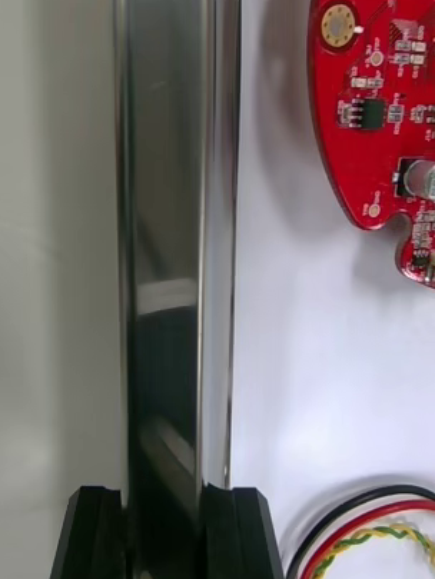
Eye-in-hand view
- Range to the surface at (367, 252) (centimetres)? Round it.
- 15cm
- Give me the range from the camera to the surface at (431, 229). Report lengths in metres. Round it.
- 0.14m
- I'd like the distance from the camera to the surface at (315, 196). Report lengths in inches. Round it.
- 5in
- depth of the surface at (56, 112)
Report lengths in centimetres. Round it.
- 11cm
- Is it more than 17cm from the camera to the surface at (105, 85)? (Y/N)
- N
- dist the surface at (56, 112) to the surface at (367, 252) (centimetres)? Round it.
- 8cm
